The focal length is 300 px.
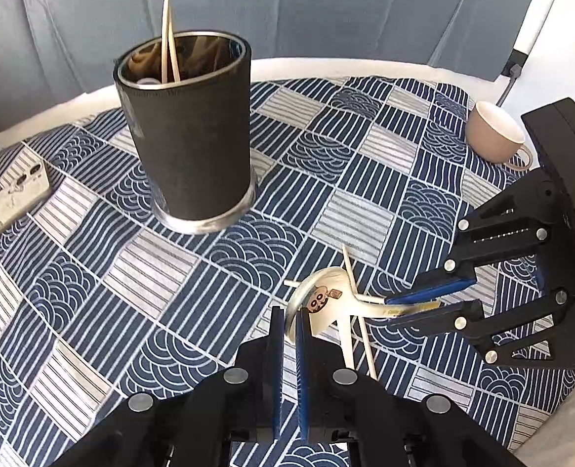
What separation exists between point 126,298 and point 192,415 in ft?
0.749

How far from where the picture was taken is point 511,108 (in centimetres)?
63.2

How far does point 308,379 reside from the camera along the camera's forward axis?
0.077 m

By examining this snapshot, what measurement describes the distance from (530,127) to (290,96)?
38.6 cm

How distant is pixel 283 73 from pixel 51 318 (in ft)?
1.609

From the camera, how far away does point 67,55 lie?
331 mm

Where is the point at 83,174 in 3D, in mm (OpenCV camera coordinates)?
(-257, -76, 316)

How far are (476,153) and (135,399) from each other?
512 mm

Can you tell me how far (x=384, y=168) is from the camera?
0.366 meters

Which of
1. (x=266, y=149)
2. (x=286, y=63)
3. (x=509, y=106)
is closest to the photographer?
(x=266, y=149)

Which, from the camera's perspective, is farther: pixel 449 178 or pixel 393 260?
pixel 449 178

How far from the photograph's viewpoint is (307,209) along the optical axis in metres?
0.322

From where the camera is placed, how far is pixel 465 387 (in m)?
0.231

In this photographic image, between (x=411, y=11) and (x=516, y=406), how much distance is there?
631 mm

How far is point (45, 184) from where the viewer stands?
29.8 centimetres

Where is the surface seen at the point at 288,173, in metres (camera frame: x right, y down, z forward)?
(0.001, -0.069, 0.345)

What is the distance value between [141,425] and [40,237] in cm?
33.5

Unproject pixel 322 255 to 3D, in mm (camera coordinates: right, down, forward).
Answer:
(34, 21, 293)

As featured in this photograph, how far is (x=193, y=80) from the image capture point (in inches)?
6.56

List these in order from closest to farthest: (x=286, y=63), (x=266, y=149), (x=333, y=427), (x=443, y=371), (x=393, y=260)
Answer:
(x=333, y=427) → (x=443, y=371) → (x=393, y=260) → (x=266, y=149) → (x=286, y=63)

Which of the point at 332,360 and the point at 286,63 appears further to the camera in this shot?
the point at 286,63

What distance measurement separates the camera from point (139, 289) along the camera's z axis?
25.6 centimetres
